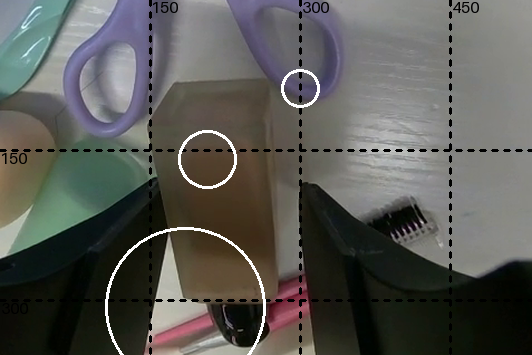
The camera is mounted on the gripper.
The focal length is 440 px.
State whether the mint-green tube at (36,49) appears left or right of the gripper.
Left.
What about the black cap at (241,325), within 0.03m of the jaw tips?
Nope.
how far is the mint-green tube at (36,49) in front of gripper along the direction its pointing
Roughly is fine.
Roughly 0.03m.
